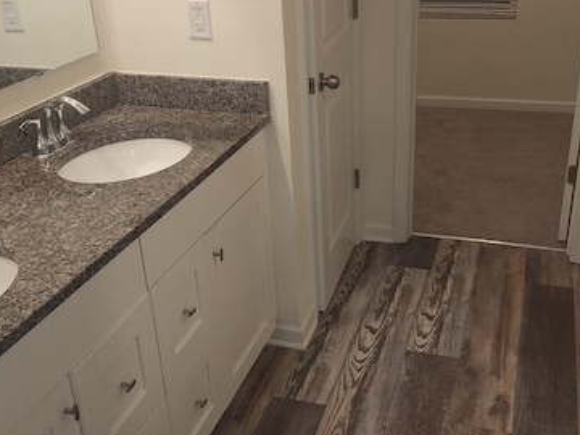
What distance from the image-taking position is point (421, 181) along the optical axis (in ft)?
12.8

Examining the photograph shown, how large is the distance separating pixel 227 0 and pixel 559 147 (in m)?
2.90

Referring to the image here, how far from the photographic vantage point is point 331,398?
2.28 m

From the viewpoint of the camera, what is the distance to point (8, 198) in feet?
5.61

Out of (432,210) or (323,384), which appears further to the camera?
(432,210)

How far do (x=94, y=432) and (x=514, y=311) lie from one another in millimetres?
1759

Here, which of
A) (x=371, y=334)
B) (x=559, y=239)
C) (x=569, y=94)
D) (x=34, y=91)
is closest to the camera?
(x=34, y=91)

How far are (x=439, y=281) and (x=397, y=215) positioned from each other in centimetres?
42

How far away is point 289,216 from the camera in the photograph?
2.36 metres

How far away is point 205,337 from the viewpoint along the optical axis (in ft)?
6.49

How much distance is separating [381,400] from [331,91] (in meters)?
1.09

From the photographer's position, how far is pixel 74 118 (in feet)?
7.04

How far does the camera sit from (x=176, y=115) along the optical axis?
2.22 meters

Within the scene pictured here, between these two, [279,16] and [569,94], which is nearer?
[279,16]

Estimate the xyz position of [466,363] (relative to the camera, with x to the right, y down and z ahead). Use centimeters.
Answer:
(61, 50, 241)

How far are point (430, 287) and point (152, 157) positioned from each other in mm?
1331

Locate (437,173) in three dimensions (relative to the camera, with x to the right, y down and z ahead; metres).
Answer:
(0.84, -0.25, 4.02)

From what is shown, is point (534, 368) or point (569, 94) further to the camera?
point (569, 94)

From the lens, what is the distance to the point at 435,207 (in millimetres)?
3601

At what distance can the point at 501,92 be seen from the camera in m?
4.92

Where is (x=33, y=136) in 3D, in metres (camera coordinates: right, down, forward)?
(-0.70, -0.22, 1.98)

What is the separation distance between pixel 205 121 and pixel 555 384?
1406 millimetres

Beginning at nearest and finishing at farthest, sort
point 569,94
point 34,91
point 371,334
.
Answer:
point 34,91
point 371,334
point 569,94
